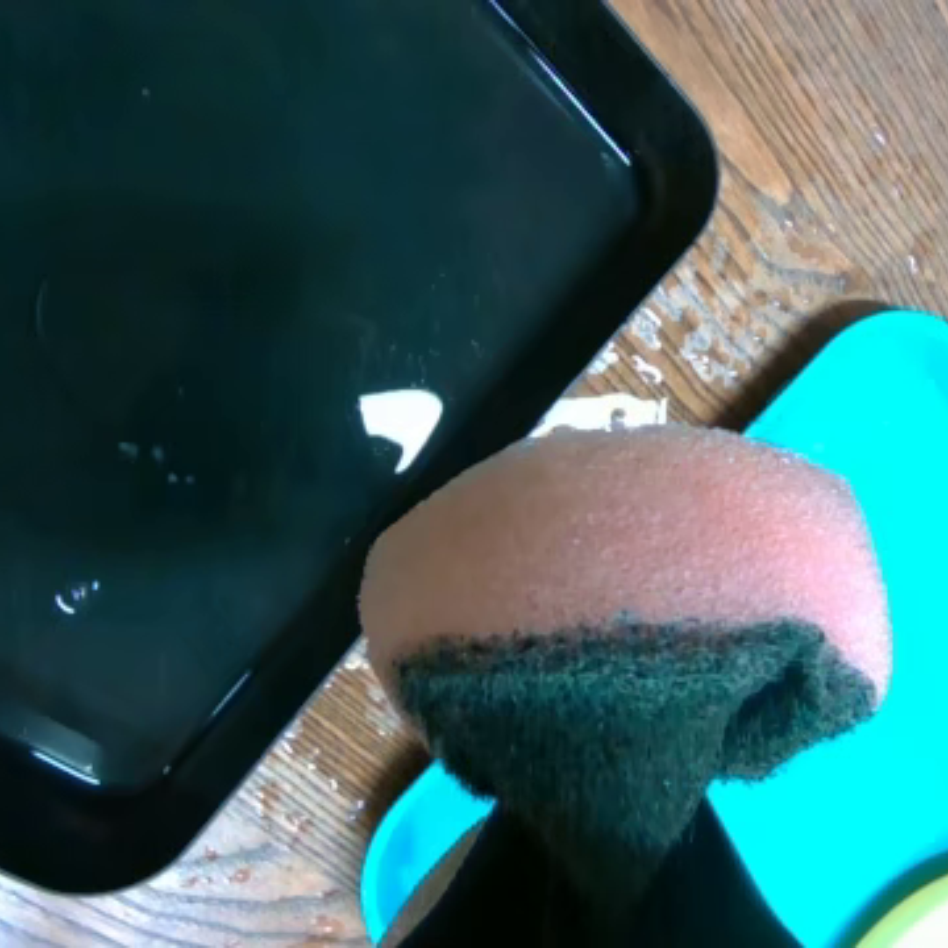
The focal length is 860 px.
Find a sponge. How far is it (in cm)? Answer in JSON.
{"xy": [625, 593], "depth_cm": 6.9}
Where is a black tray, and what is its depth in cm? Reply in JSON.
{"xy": [156, 222], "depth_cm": 23.0}
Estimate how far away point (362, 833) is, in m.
0.29
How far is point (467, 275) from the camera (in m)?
0.26
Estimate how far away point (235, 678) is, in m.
0.26
